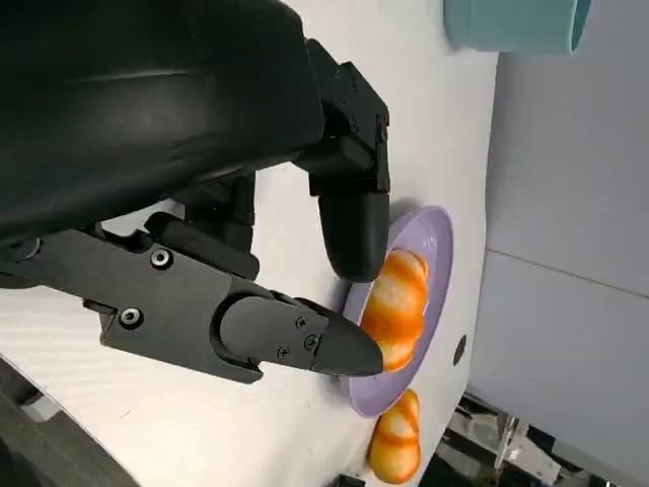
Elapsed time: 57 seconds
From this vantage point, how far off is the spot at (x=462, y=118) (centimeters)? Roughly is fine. 42
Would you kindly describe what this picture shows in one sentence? A black robotic gripper reaches over a white table towards a bread-like item on a purple plate, with another similar item beside it and a teal container near the top.
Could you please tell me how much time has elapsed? The elapsed time is 57 seconds.
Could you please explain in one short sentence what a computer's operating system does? It manages the computer's hardware and lets other programs run.
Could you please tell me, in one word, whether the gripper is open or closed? Open
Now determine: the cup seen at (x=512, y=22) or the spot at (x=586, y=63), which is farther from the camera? spot at (x=586, y=63)
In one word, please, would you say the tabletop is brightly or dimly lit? Brightly
